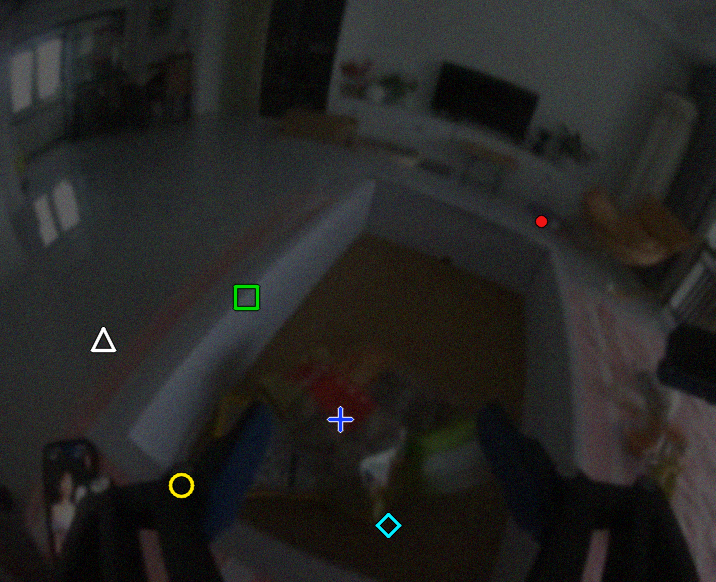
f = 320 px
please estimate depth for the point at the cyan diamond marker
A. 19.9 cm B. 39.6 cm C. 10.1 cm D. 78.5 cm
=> A.
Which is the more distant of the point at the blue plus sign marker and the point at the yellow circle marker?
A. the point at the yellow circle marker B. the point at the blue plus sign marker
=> B.
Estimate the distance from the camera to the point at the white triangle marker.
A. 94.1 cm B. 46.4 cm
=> A.
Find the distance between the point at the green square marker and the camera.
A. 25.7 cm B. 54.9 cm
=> A.
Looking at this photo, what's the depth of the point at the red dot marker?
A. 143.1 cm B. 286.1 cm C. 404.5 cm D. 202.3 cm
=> D.
